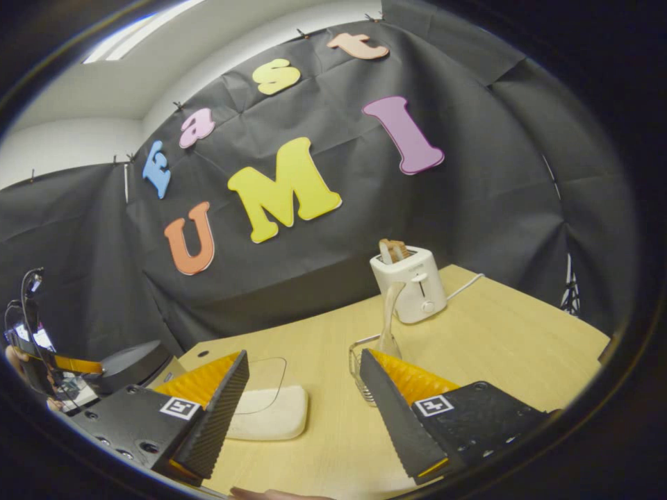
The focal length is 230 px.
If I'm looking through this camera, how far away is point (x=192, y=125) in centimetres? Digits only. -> 80.3
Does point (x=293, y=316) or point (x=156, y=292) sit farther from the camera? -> point (x=156, y=292)
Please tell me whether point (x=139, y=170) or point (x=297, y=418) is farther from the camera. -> point (x=139, y=170)
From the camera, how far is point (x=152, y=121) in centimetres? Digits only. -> 95.6
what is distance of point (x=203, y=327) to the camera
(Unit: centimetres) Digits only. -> 90.8
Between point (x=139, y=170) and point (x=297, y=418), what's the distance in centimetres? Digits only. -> 152.1
